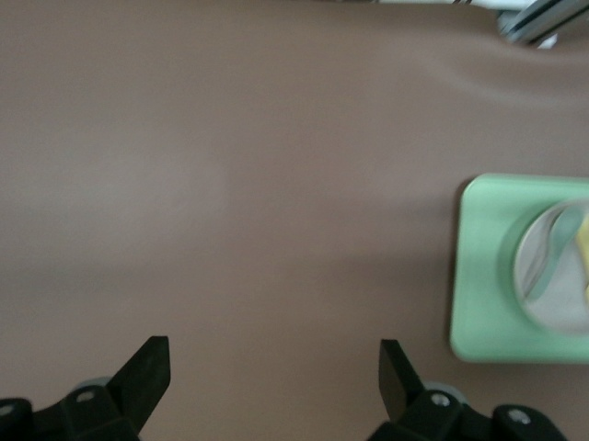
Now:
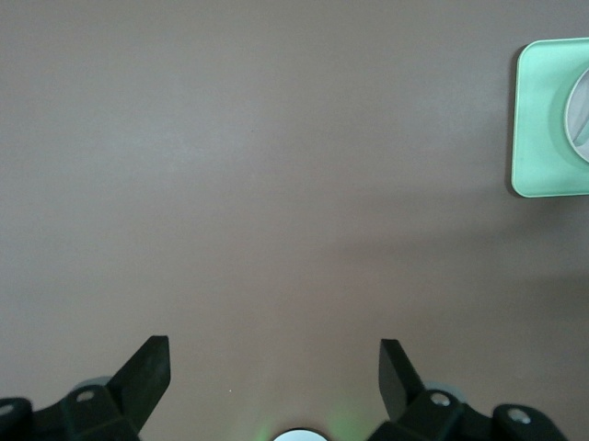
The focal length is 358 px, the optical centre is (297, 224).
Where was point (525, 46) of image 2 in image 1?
[473, 177]
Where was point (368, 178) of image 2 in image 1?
[275, 316]
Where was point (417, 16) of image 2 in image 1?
[348, 128]
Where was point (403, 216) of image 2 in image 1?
[316, 366]
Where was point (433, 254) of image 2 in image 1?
[352, 415]
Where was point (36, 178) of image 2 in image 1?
out of view
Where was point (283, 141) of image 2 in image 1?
[169, 260]
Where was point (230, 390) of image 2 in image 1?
out of view
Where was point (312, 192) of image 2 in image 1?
[201, 327]
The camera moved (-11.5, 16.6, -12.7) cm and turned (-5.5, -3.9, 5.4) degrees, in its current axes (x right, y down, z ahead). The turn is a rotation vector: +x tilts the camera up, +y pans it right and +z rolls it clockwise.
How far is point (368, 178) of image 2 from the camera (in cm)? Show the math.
Same point in image 1: (275, 316)
Lens distortion: small
Without the rotation = (275, 316) rotated by (5.5, 3.9, -5.4) degrees = (307, 281)
Parallax in y = 281 - 178 = 103 px
Pixels from centre = 281 - 224 = 57 px
Depth = (focal length * move down - pixels from centre * move ahead) / parallax = (358 * 16.6 - 57 * (-12.7)) / 103 = (5942.8 - (-723.9)) / 103 = 6666.7 / 103 = 64.7 cm
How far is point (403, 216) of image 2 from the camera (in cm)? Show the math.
Same point in image 1: (316, 366)
Lens distortion: small
Without the rotation = (316, 366) rotated by (5.5, 3.9, -5.4) degrees = (351, 325)
Parallax in y = 325 - 216 = 109 px
Pixels from centre = 325 - 224 = 101 px
Depth = (focal length * move down - pixels from centre * move ahead) / parallax = (358 * 16.6 - 101 * (-12.7)) / 109 = (5942.8 - (-1282.7)) / 109 = 7225.5 / 109 = 66.3 cm
